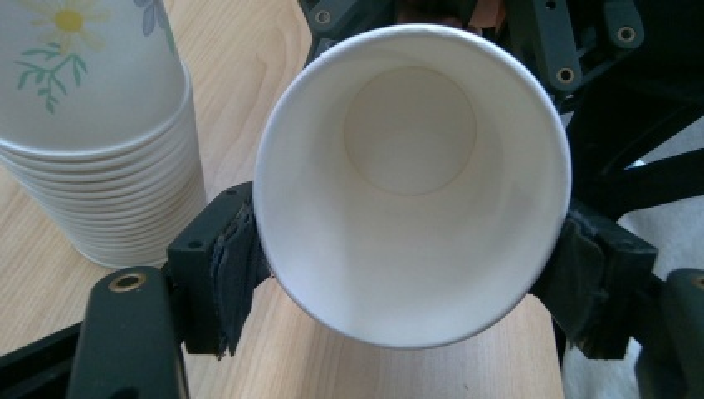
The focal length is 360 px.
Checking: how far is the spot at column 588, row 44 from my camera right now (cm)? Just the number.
12.5
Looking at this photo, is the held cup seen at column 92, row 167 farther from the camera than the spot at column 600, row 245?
Yes
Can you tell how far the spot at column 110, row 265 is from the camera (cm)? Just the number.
19.0
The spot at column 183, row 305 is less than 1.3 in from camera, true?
No
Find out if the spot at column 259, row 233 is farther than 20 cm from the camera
No
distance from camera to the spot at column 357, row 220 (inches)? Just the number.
4.8
